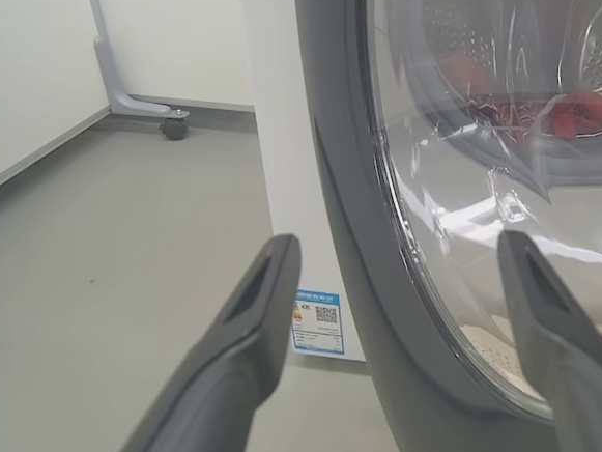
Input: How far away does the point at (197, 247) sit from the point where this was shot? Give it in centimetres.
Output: Approx. 87.3 centimetres.
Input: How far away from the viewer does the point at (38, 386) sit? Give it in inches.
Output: Approx. 27.0 inches.
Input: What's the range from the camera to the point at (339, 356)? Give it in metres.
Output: Approx. 0.637 metres.
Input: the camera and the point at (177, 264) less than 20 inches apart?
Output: Nope.
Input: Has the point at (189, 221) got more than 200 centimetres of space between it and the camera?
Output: Nope.
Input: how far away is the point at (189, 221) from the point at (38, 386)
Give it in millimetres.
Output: Approx. 335 millimetres.
